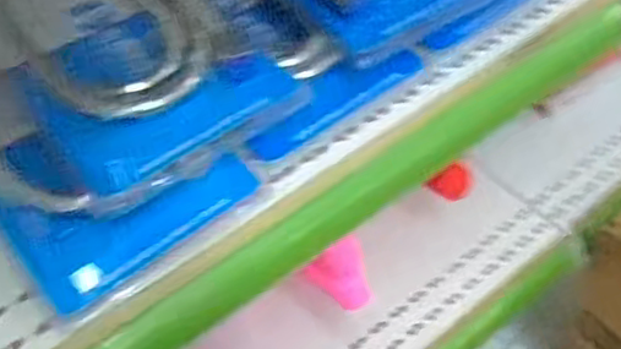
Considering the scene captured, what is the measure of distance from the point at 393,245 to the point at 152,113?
43.2 centimetres

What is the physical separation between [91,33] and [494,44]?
0.888 ft

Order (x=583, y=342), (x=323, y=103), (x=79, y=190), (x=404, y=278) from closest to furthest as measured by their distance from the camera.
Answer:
(x=79, y=190), (x=323, y=103), (x=404, y=278), (x=583, y=342)

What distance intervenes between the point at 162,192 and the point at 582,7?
0.330 meters

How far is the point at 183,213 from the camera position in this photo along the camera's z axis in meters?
0.469

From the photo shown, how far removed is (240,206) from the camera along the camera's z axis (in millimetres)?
473

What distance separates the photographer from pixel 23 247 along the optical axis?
448mm

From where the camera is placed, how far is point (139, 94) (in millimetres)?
468

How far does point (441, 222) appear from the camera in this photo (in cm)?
85.9

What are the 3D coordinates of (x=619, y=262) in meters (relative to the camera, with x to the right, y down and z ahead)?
(0.314, 0.090, 0.791)

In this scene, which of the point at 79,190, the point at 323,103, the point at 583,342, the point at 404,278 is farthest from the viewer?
the point at 583,342

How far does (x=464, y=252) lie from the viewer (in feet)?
2.735

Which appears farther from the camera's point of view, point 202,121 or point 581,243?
point 581,243

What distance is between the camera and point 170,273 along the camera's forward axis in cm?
46.1

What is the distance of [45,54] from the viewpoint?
516 mm

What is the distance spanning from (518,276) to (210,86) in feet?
1.531

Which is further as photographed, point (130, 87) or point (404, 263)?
point (404, 263)

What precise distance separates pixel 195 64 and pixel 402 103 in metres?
0.135

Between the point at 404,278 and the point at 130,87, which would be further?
the point at 404,278

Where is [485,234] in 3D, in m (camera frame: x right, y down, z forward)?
(0.188, 0.064, 0.843)

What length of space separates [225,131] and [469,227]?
1.455ft

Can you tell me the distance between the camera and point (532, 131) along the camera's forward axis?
0.910 m

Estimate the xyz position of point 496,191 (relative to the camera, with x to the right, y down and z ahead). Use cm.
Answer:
(20.6, 1.9, 86.7)
